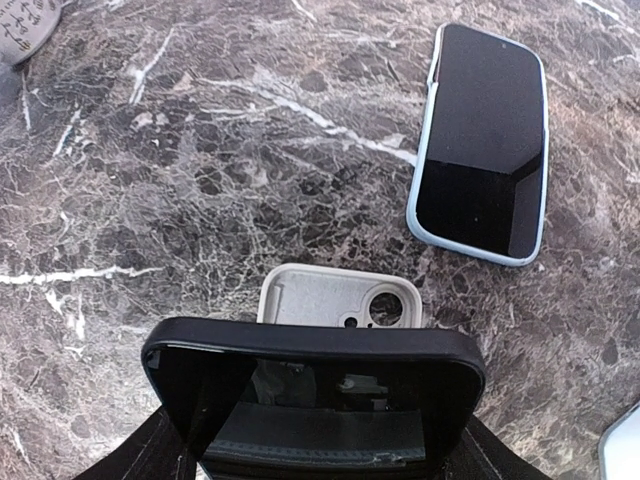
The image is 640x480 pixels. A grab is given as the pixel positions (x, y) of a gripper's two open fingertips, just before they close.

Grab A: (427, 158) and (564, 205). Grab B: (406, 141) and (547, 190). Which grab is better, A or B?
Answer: B

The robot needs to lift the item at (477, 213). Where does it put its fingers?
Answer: [[413, 110], [549, 152]]

